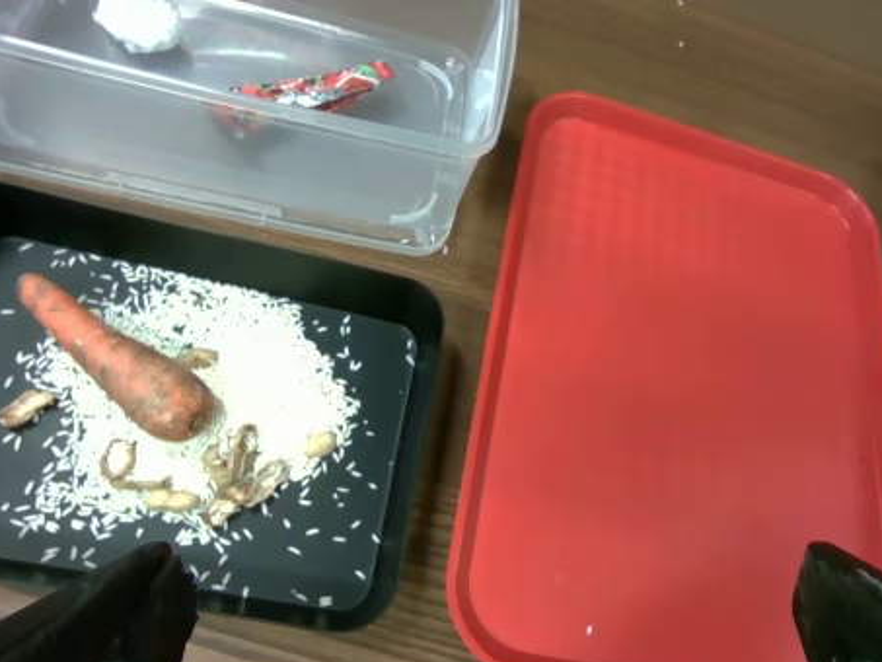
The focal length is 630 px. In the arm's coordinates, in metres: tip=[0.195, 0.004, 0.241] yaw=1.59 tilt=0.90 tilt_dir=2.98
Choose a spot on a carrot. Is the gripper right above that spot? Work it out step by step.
Carrot: pixel (156, 390)
Spot straight below the gripper: (378, 616)
Gap right in the image ≈ -0.117 m
Gap up in the image ≈ 0.098 m
Image right, in the arm's axes = (cos(yaw), sin(yaw)) = (cos(1.59), sin(1.59)) = (-0.019, 1.000)
Image up, in the arm's axes = (-sin(yaw), cos(yaw)) = (-1.000, -0.019)
Move = gap right · image right + gap up · image up = -0.117 · (-0.019, 1.000) + 0.098 · (-1.000, -0.019) = (-0.096, -0.119) m
Target = tip + move = (0.195, 0.004) + (-0.096, -0.119) = (0.099, -0.115) m
Length of the move = √((-0.096)² + (-0.119)²) = 0.153 m
Lined up (within 0.02 m)? 0.153 ≥ 0.02, so no
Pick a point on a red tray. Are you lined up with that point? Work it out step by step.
Red tray: pixel (690, 446)
Spot straight below the gripper: (378, 616)
Gap right in the image ≈ 0.188 m
Gap up in the image ≈ 0.104 m
Image right, in the arm's axes = (cos(yaw), sin(yaw)) = (cos(1.59), sin(1.59)) = (-0.019, 1.000)
Image up, in the arm's axes = (-sin(yaw), cos(yaw)) = (-1.000, -0.019)
Move = gap right · image right + gap up · image up = 0.188 · (-0.019, 1.000) + 0.104 · (-1.000, -0.019) = (-0.108, 0.186) m
Target = tip + move = (0.195, 0.004) + (-0.108, 0.186) = (0.087, 0.190) m
Length of the move = √((-0.108)² + 0.186²) = 0.215 m
Lined up (within 0.02 m)? 0.215 ≥ 0.02, so no
